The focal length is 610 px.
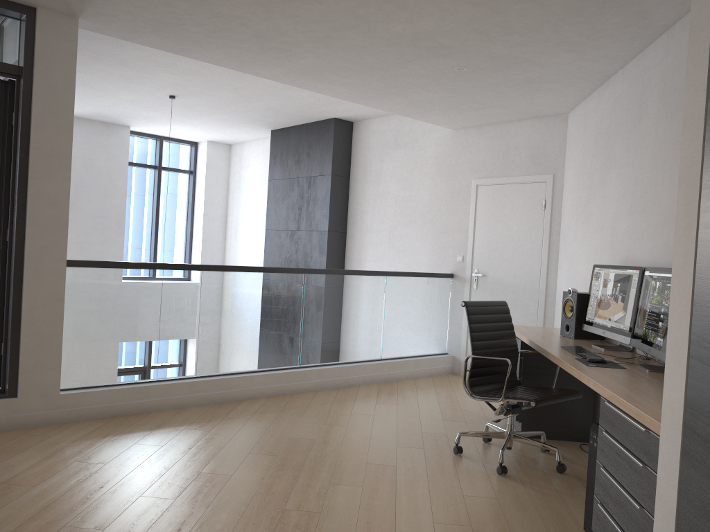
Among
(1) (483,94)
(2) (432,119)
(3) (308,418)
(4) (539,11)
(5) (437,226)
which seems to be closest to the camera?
(4) (539,11)

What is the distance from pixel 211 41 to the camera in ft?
14.3

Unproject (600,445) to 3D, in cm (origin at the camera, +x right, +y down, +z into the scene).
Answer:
(106, 77, 264)

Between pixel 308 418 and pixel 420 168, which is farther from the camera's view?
pixel 420 168

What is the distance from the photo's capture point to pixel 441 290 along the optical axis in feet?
22.0

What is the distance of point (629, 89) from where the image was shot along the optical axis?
4.24 m

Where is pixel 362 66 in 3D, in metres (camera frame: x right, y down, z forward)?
(0.06, -1.54, 4.74)

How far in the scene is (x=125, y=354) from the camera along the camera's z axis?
4.48 meters

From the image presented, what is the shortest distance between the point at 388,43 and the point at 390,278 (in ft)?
8.54

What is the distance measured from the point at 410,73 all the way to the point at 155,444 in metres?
3.27

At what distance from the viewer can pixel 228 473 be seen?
134 inches

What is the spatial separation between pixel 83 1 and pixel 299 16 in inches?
52.0

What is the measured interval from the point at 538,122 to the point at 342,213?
2960 mm

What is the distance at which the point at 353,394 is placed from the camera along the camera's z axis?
18.0ft

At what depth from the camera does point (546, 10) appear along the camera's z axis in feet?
11.4

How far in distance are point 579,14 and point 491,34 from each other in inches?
22.4

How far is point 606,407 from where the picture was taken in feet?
8.55

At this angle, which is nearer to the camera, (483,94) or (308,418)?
(308,418)

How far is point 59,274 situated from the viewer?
407cm

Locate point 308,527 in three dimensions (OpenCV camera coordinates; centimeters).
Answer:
(-21, 119, 280)

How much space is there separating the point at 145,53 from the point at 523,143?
12.3 ft

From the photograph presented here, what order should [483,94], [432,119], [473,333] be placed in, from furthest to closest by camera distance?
[432,119] → [483,94] → [473,333]

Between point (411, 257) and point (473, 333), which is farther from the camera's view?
point (411, 257)
